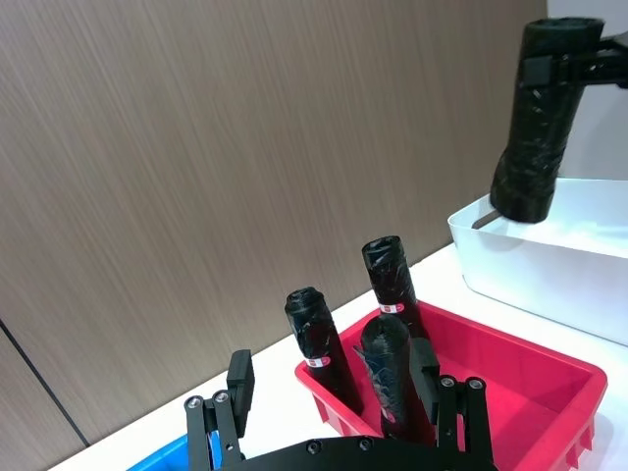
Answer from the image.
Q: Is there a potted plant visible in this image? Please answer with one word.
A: No
Q: If I'm looking through this camera, how far away is the point at (x=137, y=401)? Use inches.
A: 20.9 in.
Q: I wonder if the point at (x=437, y=146) is further away from the camera than the white box near (x=529, y=264). (yes/no)
A: Yes.
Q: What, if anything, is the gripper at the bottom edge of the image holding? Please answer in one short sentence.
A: Its jaws are open and it does not appear to be holding anything.
Q: From where this photo was taken, how far away is the point at (x=47, y=444)? Use inches.
A: 19.2 in.
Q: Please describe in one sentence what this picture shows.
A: Several black-wrapped cylindrical objects stand in a red bin on a white surface, while another dark cylinder is held near a white container at the upper right and an open black gripper is visible at the bottom.
